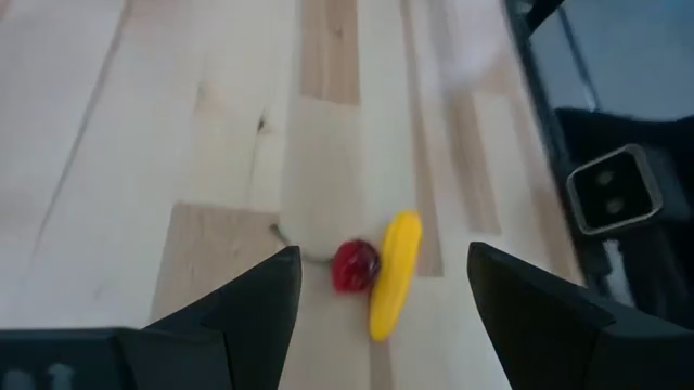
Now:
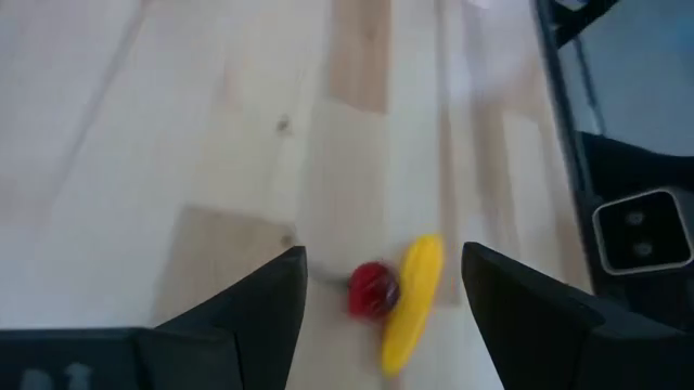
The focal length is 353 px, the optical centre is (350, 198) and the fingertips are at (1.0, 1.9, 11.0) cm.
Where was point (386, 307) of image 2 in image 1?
[368, 280]
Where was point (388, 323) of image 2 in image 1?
[373, 295]
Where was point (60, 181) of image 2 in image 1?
[59, 191]
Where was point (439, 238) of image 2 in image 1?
[417, 214]
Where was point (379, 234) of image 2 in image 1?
[359, 215]
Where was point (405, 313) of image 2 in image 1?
[387, 284]
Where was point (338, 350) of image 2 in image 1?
[327, 324]
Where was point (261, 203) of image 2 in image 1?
[247, 196]
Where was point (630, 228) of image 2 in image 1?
[602, 188]
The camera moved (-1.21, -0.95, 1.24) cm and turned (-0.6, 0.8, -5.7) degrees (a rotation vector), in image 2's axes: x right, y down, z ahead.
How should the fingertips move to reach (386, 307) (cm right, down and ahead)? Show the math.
Same point in image 1: (368, 280)
Lens distortion: small
Corrected for the turn = (368, 280) rotated by (0.6, -0.8, 5.7) degrees = (355, 277)
Shift in x = 355 - 386 = -31 px
Pixels from centre = 355 - 350 = 5 px
Depth = (focal length * move right - pixels from centre * move ahead) / shift = (353 * (-1.21) - 5 * 1.24) / (-31) = (-427.13 - 6.2) / (-31) = -433.33 / (-31) = 14.0 cm
Right of the camera = (x - centre x) * depth / focal length = (386 - 350) * 14.0 / 353 = 1.4 cm
Down from the camera = (y - centre y) * depth / focal length = (307 - 198) * 14.0 / 353 = 4.3 cm
Offset = (right, down, depth) - fingertips = (1.4, 4.3, 14.0) - (1.0, 1.9, 11.0) = (0.4, 2.4, 3.0) cm
Is that point where the fingertips would close? no
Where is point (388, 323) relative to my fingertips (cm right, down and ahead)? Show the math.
Same point in image 1: (373, 295)
Lens distortion: small
Corrected for the turn = (373, 295) rotated by (0.6, -0.8, 5.7) degrees = (358, 293)
Shift in x = 358 - 388 = -30 px
Pixels from centre = 358 - 350 = 8 px
Depth = (focal length * move right - pixels from centre * move ahead) / shift = (353 * (-1.21) - 8 * 1.24) / (-30) = (-427.13 - 9.92) / (-30) = -437.05 / (-30) = 14.6 cm
Right of the camera = (x - centre x) * depth / focal length = (388 - 350) * 14.6 / 353 = 1.6 cm
Down from the camera = (y - centre y) * depth / focal length = (323 - 198) * 14.6 / 353 = 5.2 cm
Offset = (right, down, depth) - fingertips = (1.6, 5.2, 14.6) - (1.0, 1.9, 11.0) = (0.6, 3.3, 3.6) cm
Is that point where the fingertips would close? no
